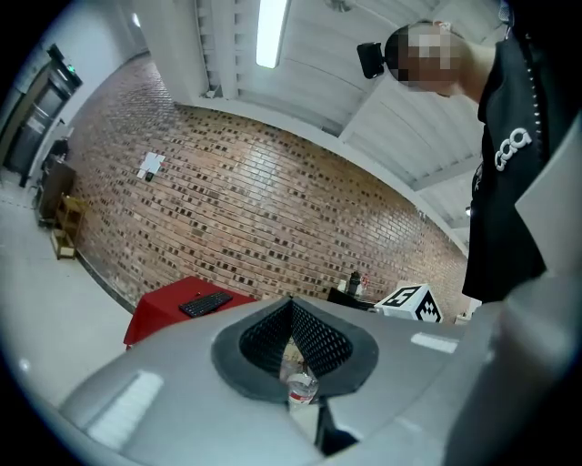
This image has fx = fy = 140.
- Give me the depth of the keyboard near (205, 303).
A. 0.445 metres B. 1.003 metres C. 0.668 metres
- C. 0.668 metres
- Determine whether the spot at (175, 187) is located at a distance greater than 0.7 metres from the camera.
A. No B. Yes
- B. Yes
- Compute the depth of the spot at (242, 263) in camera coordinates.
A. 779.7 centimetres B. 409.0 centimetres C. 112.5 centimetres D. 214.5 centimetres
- C. 112.5 centimetres
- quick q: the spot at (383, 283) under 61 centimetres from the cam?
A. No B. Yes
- A. No
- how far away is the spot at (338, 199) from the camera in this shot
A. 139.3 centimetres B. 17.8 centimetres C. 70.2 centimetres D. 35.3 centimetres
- A. 139.3 centimetres
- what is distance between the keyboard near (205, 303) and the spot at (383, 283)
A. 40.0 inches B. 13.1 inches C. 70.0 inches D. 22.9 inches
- C. 70.0 inches
